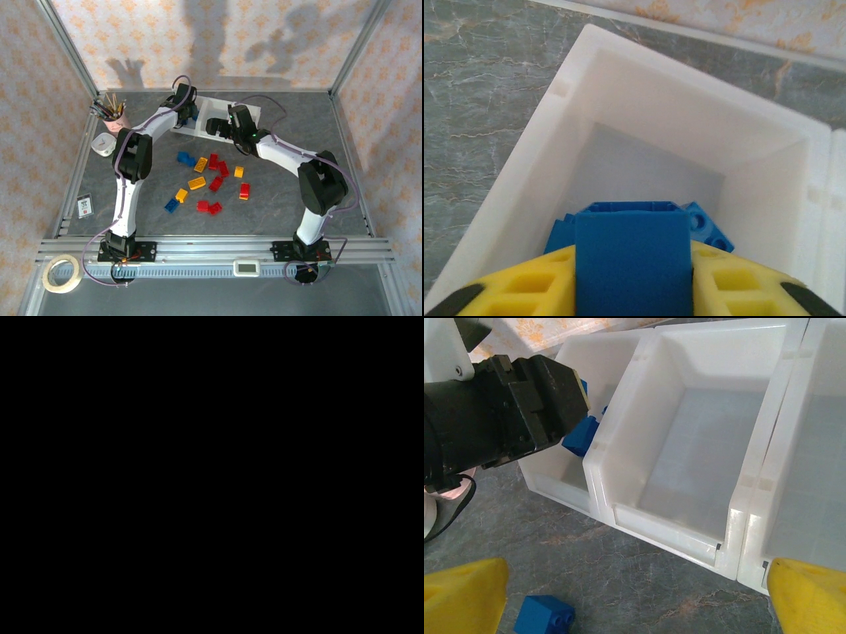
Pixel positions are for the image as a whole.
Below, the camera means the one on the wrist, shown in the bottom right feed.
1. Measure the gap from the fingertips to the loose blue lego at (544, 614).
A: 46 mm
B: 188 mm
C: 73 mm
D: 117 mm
B
